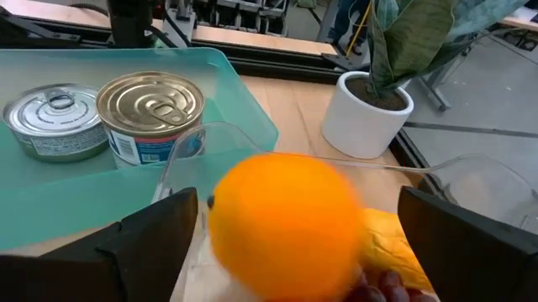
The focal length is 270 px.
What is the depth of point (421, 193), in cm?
9.6
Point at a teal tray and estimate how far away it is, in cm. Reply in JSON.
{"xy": [245, 110], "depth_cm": 29.6}
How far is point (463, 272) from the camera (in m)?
0.07
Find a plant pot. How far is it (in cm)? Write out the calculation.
Pixel: (366, 126)
Edges: (330, 102), (397, 131)
Size in the image = sqrt((397 - 330)^2 + (131 - 102)^2) = 73 px
Real size ≈ 8.6 cm
Distance = focal length * real size / size in the image = 270 * 8.6 / 73 = 31.8 cm
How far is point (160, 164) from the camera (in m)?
0.21
